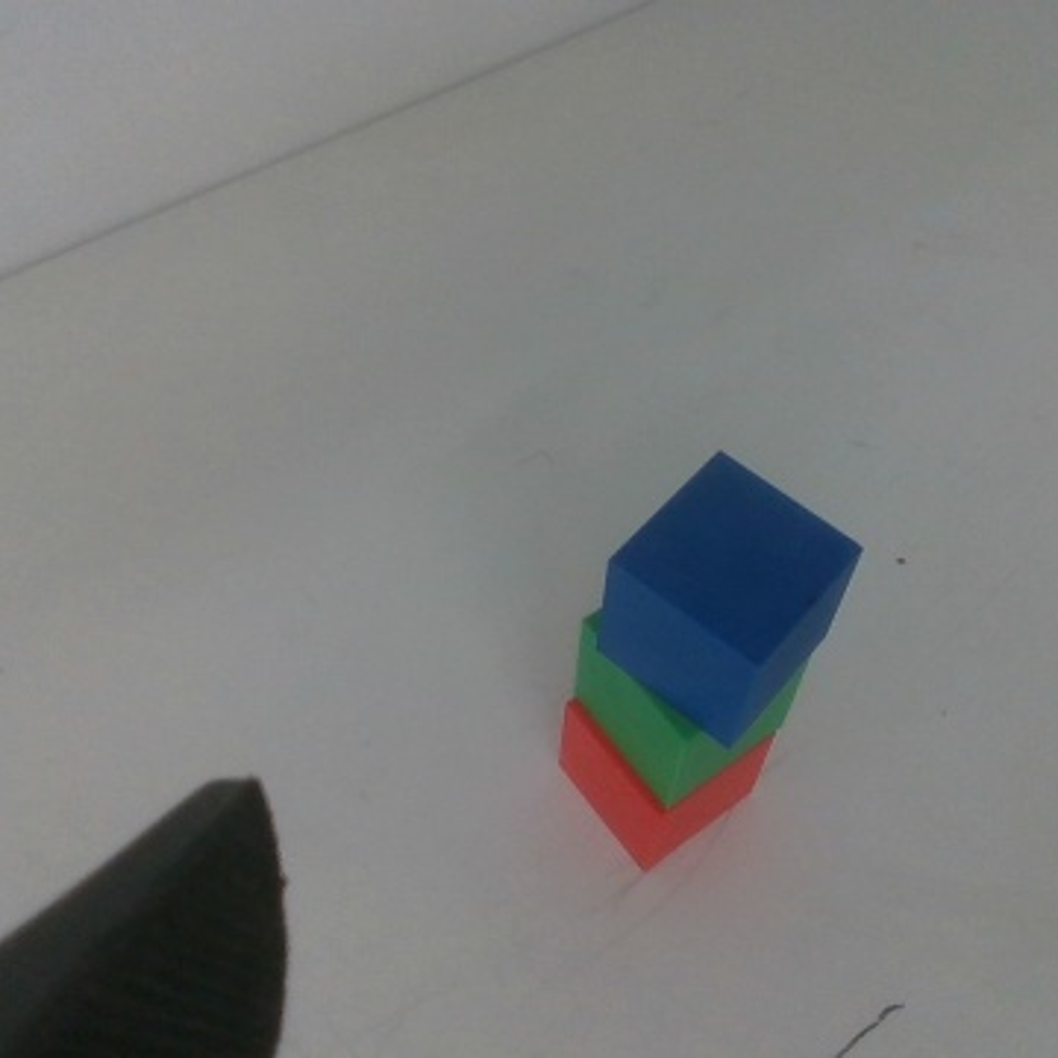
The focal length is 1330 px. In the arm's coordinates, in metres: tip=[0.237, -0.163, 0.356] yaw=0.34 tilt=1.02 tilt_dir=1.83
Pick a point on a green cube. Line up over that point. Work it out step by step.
Green cube: pixel (674, 753)
Where the gripper would land: below the picture
Offset right in the picture: about 0.027 m
Offset up in the picture: about 0.136 m
Picture right, in the arm's axes = (cos(yaw), sin(yaw)) = (cos(0.34), sin(0.34)) = (0.943, 0.333)
Picture up, in the arm's axes = (-sin(yaw), cos(yaw)) = (-0.333, 0.943)
Move = offset right * picture right + offset up * picture up = 0.027 * (0.943, 0.333) + 0.136 * (-0.333, 0.943) = (-0.020, 0.137) m
Goal = tip + move = (0.237, -0.163) + (-0.020, 0.137) = (0.217, -0.026) m
Distance to move = sqrt((-0.020)^2 + 0.137^2) = 0.138 m
Lined up before the move (within 0.02 m)? 0.138 >= 0.02, so no
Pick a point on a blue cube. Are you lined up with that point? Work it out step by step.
Blue cube: pixel (727, 574)
Where the gripper would land: below the picture
Offset right in the picture: about 0.035 m
Offset up in the picture: about 0.157 m
Picture right, in the arm's axes = (cos(yaw), sin(yaw)) = (cos(0.34), sin(0.34)) = (0.943, 0.333)
Picture up, in the arm's axes = (-sin(yaw), cos(yaw)) = (-0.333, 0.943)
Move = offset right * picture right + offset up * picture up = 0.035 * (0.943, 0.333) + 0.157 * (-0.333, 0.943) = (-0.019, 0.160) m
Goal = tip + move = (0.237, -0.163) + (-0.019, 0.160) = (0.218, -0.003) m
Distance to move = sqrt((-0.019)^2 + 0.160^2) = 0.161 m
Lined up (within 0.02 m)? 0.161 >= 0.02, so no
